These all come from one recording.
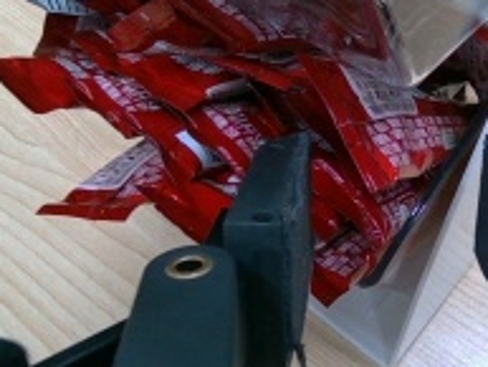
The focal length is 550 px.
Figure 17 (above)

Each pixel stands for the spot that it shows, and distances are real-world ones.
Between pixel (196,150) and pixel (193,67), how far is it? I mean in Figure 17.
about 24 millimeters
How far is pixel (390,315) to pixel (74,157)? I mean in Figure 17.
about 169 millimeters
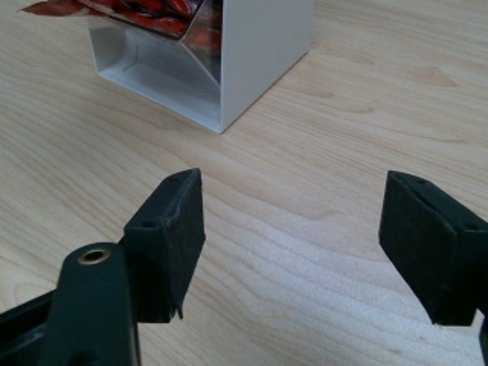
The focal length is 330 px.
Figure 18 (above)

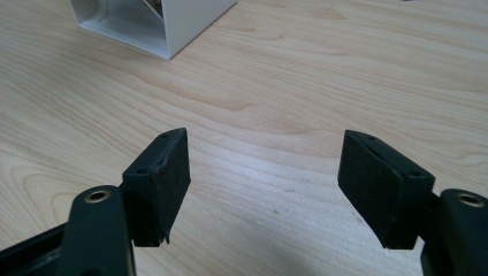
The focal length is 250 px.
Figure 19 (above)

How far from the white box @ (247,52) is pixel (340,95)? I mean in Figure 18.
about 84 millimeters
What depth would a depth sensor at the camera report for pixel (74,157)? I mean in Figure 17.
about 277 millimeters
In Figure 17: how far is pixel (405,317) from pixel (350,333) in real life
about 32 millimeters
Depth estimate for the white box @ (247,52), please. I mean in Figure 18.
about 216 millimeters
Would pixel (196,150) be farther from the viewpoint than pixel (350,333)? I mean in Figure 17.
no
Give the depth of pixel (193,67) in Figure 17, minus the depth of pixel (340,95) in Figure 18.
-104 millimeters
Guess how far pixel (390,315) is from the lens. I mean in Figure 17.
about 181 millimeters
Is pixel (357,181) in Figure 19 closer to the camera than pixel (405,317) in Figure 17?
yes
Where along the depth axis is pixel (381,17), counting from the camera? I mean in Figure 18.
about 322 millimeters
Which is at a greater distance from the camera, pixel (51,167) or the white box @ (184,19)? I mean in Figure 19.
the white box @ (184,19)
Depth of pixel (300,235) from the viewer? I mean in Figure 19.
about 140 millimeters
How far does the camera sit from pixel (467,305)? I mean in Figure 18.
about 71 millimeters
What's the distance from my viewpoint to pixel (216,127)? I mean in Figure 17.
about 138 millimeters
